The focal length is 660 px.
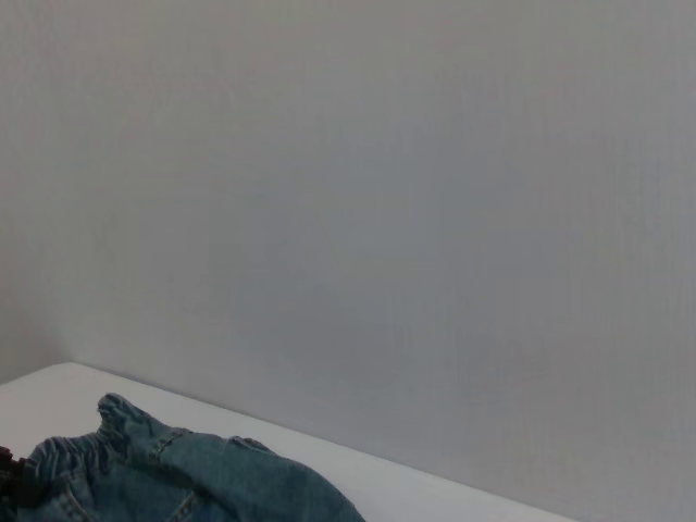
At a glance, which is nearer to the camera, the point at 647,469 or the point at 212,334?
the point at 647,469

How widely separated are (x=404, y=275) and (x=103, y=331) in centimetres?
43.2

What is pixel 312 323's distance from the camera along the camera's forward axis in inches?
20.91

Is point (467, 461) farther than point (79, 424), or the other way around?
point (79, 424)

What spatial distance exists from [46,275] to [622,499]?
0.671 m

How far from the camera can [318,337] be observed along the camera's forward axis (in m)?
0.531

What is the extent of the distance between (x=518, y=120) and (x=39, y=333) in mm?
704

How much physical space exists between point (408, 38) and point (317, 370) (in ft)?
0.892

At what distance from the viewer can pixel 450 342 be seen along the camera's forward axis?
0.451 metres

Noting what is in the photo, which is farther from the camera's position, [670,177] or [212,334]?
[212,334]

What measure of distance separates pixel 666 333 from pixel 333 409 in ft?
0.897

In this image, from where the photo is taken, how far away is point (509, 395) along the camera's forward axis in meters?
0.434

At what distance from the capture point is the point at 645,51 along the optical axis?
331 millimetres

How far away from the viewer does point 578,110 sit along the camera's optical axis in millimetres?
358

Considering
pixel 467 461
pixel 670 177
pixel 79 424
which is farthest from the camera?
pixel 79 424

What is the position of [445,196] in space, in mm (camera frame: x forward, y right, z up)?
(422, 58, 43)

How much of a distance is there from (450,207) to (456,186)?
0.014m

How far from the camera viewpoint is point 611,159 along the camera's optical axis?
1.165 ft

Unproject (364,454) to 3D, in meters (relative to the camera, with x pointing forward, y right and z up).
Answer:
(0.526, 0.008, -0.153)

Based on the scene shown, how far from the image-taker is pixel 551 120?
0.368 meters

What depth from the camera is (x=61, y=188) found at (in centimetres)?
71.5

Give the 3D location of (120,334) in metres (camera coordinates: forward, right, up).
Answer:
(0.725, -0.257, -0.079)

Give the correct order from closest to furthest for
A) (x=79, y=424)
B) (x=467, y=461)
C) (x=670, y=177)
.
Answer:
(x=670, y=177), (x=467, y=461), (x=79, y=424)
